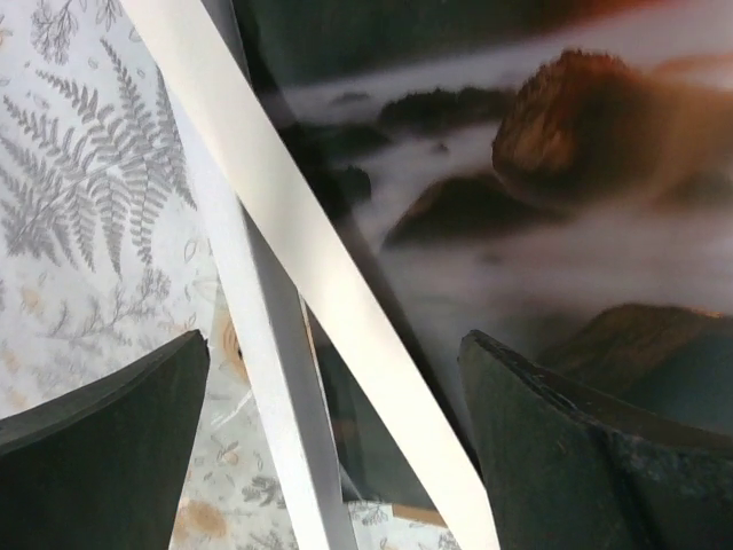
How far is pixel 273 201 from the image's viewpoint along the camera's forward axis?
6.87 inches

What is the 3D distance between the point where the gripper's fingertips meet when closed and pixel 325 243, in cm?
4.3

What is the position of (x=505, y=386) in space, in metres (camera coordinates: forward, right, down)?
(0.110, 0.030, 0.024)

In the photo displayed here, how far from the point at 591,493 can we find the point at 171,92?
0.170m

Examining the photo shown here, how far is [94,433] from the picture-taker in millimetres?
77

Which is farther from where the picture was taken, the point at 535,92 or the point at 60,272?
the point at 60,272

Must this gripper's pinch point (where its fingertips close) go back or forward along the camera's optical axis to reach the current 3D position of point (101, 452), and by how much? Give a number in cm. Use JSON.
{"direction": "back", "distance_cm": 6.9}

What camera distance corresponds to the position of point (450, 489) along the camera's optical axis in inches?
8.48

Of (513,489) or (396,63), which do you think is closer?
(513,489)

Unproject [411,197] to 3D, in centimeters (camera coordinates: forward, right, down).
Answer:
(17.9, 1.6, -2.8)

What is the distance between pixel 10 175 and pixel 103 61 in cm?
9.4

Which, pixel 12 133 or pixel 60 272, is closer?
pixel 12 133

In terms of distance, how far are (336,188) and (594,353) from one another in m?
0.110

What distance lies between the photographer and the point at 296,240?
0.179 m

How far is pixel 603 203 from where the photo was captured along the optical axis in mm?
160

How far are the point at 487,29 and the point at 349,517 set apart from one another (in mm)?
226

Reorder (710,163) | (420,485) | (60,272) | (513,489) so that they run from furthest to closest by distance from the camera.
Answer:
(60,272)
(420,485)
(710,163)
(513,489)

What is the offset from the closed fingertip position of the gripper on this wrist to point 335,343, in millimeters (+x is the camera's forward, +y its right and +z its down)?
(46, -2, 7)

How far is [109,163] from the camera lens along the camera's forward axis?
22.0cm

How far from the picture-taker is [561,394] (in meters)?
0.095

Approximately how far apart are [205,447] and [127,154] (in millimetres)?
163

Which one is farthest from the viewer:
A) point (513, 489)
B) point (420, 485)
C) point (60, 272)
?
point (60, 272)

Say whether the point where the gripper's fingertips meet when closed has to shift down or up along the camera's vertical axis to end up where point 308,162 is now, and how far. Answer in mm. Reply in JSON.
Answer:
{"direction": "up", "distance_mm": 63}

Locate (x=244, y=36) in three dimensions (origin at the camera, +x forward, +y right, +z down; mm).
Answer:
(176, -44, -86)

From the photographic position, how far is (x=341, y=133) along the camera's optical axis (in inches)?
7.03

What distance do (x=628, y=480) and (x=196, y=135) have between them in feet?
0.527

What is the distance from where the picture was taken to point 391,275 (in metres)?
0.194
